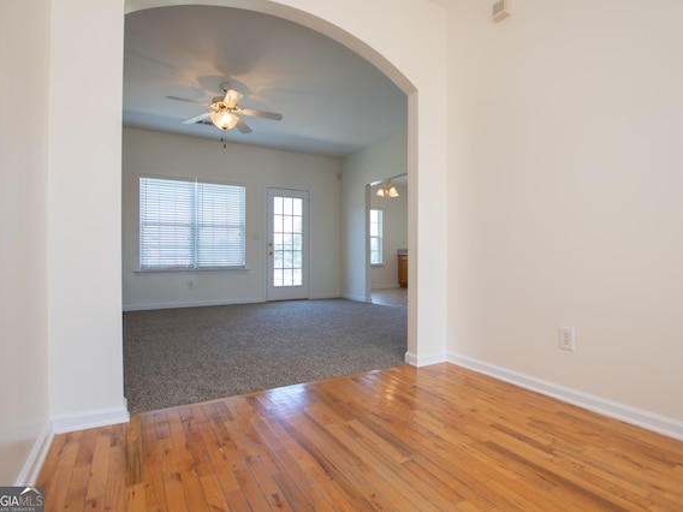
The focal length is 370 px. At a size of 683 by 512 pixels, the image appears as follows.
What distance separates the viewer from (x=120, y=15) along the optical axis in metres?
1.90

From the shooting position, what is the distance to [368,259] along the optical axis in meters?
6.76

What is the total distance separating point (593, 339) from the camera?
6.45 feet

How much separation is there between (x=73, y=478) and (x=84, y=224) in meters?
1.08

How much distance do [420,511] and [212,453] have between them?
871 millimetres

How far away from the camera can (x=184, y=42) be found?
328 cm

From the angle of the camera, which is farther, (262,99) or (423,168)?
(262,99)

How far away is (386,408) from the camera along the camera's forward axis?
200 cm

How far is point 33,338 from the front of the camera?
1525 mm

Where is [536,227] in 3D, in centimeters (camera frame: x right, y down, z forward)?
(120, -17, 225)

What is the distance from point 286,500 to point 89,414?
1.16 m

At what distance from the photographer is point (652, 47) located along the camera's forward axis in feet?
5.68

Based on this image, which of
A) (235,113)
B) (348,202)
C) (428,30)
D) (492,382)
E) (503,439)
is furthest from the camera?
(348,202)

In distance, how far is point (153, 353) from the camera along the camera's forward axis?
10.4 ft

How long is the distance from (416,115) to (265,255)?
4476mm

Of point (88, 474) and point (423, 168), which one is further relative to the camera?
point (423, 168)

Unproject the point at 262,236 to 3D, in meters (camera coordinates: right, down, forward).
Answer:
(-1.39, -0.35, 6.67)

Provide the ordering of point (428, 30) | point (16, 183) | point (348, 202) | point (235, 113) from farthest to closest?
point (348, 202) > point (235, 113) > point (428, 30) > point (16, 183)

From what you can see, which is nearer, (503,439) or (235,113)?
(503,439)

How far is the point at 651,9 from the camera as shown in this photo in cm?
174

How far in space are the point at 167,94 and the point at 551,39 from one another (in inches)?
154

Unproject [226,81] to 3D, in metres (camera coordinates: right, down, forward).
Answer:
(-1.21, -1.84, 3.98)

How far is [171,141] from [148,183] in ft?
2.46
